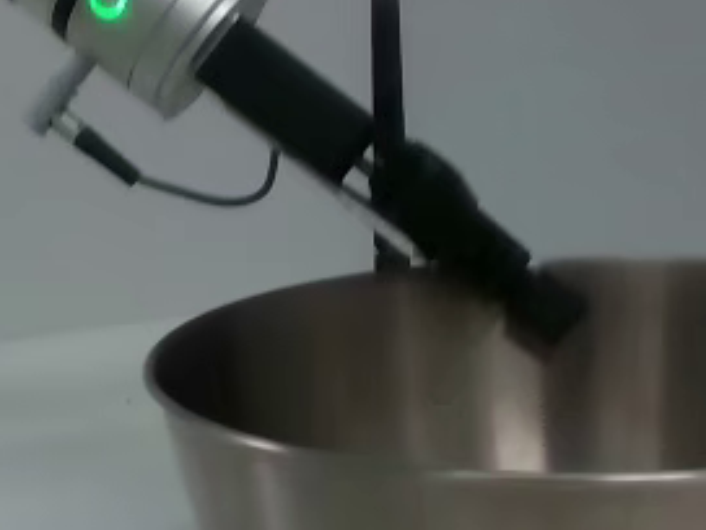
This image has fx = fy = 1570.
Looking through the camera, the surface at (382,32) is about 101.3cm away.
In this image, the depth of the surface at (336,510) is roughly 33.9cm.
The depth of the surface at (629,393) is 49.4cm.
The direct distance between the surface at (559,237) and the surface at (195,141) works out to 22.3cm.
